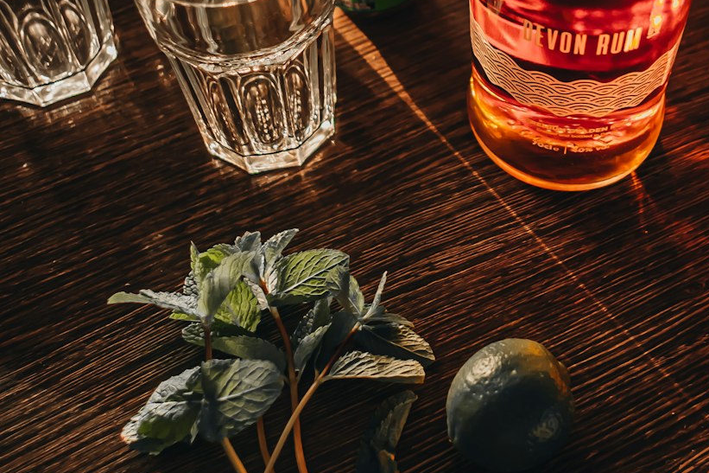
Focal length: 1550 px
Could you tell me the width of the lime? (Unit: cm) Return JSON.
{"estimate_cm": 4.6}
